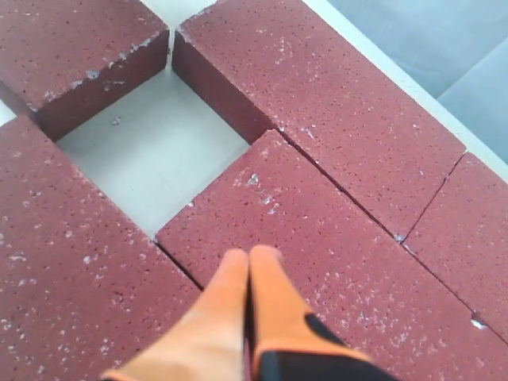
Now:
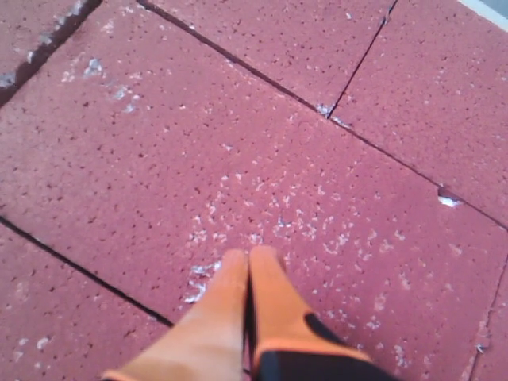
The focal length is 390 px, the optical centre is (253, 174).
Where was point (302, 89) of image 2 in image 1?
[385, 220]
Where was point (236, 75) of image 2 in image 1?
[342, 201]
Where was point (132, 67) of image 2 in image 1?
[276, 183]
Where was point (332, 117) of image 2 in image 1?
[403, 244]
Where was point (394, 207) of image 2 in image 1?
[441, 321]
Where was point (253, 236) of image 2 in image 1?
[343, 322]
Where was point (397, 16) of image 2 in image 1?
[454, 179]
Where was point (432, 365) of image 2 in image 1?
out of view
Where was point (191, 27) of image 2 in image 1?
[316, 162]
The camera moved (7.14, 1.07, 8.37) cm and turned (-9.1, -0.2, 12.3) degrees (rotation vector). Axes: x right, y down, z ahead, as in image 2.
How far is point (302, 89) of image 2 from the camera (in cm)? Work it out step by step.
Match in image 1: (385, 220)
Lens distortion: small
Without the rotation = (385, 220) rotated by (9.1, 0.2, -12.3) degrees = (387, 129)
Shift in x = 387 − 302 = 85 px
Pixels from centre = 387 − 253 = 134 px
Depth = (focal length × move right − pixels from centre × move ahead) / shift = (390 × 7.14 − 134 × 8.37) / 85 = (2784.6 − 1121.58) / 85 = 1663.02 / 85 = 19.6 cm
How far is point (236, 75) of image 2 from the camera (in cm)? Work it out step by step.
Match in image 1: (342, 201)
Lens distortion: small
Without the rotation = (342, 201) rotated by (9.1, 0.2, -12.3) degrees = (341, 119)
Shift in x = 341 − 236 = 105 px
Pixels from centre = 341 − 253 = 88 px
Depth = (focal length × move right − pixels from centre × move ahead) / shift = (390 × 7.14 − 88 × 8.37) / 105 = (2784.6 − 736.56) / 105 = 2048.04 / 105 = 19.5 cm
